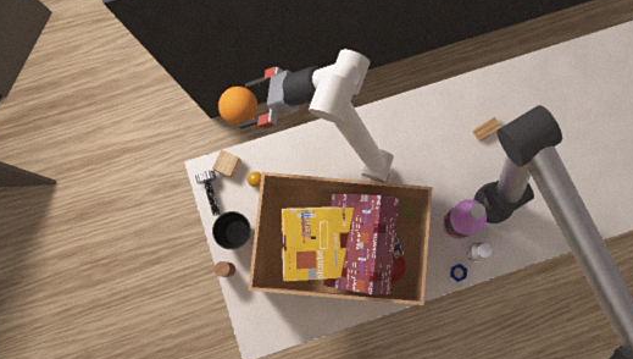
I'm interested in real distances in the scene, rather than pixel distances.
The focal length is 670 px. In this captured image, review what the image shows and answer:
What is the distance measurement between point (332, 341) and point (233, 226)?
81.4cm

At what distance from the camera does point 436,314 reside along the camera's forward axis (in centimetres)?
228.2

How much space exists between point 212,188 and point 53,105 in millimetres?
1117

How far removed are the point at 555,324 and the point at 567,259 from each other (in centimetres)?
22.9

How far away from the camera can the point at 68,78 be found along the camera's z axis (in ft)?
8.213

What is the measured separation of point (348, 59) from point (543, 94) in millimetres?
702

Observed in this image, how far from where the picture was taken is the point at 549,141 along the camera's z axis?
1.094 metres

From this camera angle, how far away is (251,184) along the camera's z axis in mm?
1642

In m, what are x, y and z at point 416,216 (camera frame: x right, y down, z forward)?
(0.245, 0.092, 1.630)

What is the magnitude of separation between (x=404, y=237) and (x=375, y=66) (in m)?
0.963

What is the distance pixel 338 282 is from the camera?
1.483 m

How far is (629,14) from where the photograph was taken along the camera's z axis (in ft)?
7.866

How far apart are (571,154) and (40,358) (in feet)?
6.049

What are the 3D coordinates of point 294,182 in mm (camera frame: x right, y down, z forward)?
(-50, 7, 1570)

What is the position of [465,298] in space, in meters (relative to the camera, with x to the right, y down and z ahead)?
(0.515, 0.413, 2.283)

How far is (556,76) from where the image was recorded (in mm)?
1663

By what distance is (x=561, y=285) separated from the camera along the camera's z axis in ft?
7.433

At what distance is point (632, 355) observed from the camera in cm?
117.0
